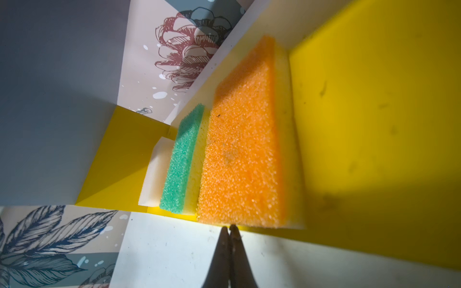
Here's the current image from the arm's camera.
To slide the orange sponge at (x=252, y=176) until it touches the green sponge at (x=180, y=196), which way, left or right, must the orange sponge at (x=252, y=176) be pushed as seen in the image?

left

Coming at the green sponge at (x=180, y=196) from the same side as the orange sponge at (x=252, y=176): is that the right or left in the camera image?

right

